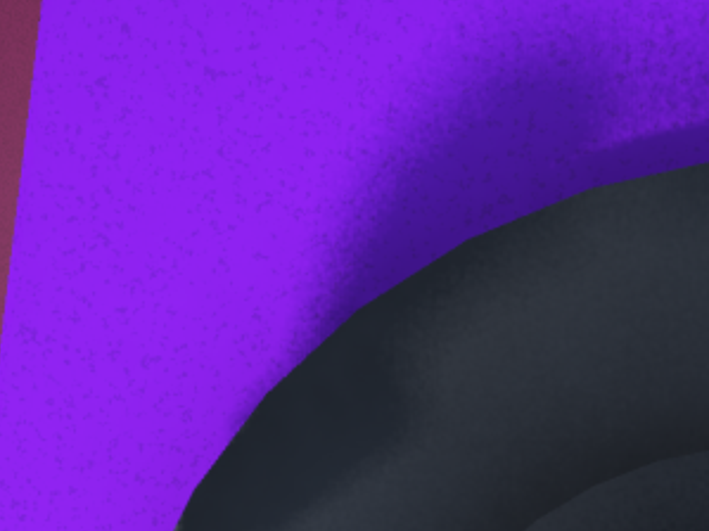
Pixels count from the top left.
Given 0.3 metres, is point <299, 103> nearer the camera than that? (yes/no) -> Yes.
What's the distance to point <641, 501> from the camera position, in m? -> Approximately 0.155 metres.
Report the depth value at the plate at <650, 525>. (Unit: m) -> Approximately 0.155 metres.
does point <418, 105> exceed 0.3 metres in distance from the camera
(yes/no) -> No.
